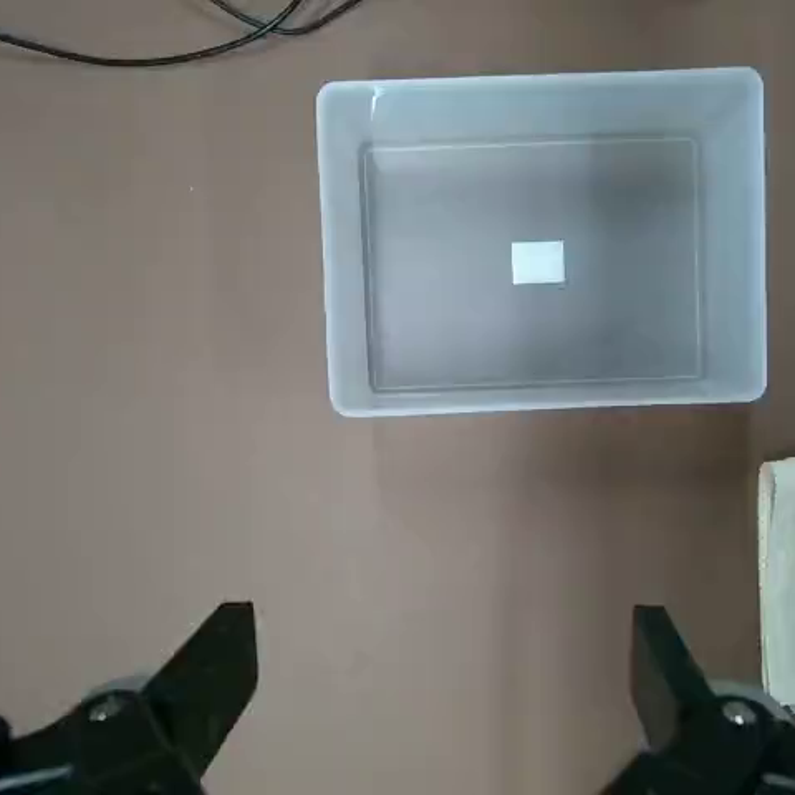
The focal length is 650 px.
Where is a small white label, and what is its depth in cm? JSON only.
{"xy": [539, 257], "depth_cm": 56.3}
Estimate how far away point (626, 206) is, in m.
0.560
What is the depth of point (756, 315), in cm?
47.5
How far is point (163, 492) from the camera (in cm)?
57.5
